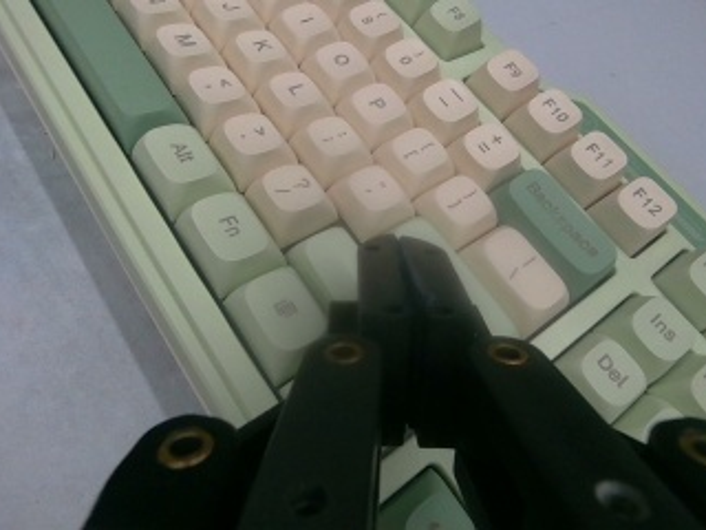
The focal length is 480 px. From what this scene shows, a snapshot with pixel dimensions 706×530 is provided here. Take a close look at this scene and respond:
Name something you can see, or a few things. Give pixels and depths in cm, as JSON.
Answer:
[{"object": "green Backspace key", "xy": [554, 232], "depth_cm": 12.4}]

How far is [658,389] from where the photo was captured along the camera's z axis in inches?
4.54

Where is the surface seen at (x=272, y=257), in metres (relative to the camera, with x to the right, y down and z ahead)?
(-0.018, -0.002, 0.109)

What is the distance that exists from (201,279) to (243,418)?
33 millimetres

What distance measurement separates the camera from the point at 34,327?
116 millimetres

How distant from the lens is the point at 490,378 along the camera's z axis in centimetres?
6.5

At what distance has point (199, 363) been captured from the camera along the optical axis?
0.334ft

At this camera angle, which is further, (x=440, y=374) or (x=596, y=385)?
(x=596, y=385)

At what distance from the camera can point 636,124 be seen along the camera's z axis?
220mm

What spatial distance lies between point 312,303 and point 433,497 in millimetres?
45

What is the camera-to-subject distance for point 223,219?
0.359 feet

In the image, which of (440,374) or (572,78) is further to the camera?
(572,78)

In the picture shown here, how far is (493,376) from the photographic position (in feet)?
0.216

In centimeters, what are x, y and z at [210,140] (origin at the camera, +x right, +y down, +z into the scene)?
(-3.7, -3.2, 12.4)

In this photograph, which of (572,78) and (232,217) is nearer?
(232,217)

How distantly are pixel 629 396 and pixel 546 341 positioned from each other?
22 millimetres

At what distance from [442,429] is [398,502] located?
25 millimetres

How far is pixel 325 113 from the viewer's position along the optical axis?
132 mm
